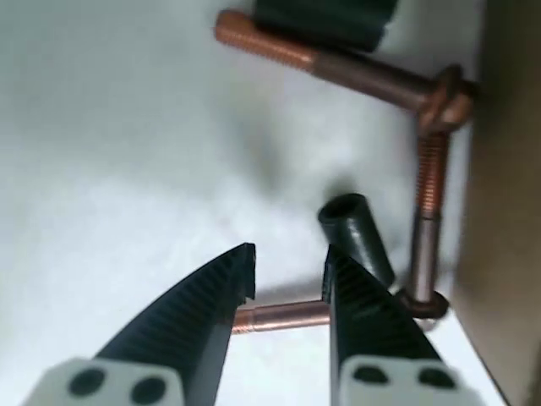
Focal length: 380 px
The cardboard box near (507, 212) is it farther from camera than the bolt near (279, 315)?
nope
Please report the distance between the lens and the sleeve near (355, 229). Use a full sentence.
The estimated depth of the sleeve near (355, 229) from the camera is 12.8 cm.
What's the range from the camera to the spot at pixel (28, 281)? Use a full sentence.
Relative to the camera, the spot at pixel (28, 281) sits at a depth of 15.2 cm.
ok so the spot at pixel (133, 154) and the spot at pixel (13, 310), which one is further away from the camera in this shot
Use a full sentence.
In this photo, of the spot at pixel (133, 154) and the spot at pixel (13, 310), the more distant one is the spot at pixel (13, 310).
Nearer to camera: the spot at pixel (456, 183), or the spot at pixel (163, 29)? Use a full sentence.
Looking at the spot at pixel (456, 183) and the spot at pixel (163, 29), what sits nearer the lens is the spot at pixel (163, 29).
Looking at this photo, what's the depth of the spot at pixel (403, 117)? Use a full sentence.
The distance from the camera to the spot at pixel (403, 117) comes out to 12.3 cm.
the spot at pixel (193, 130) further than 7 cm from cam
yep
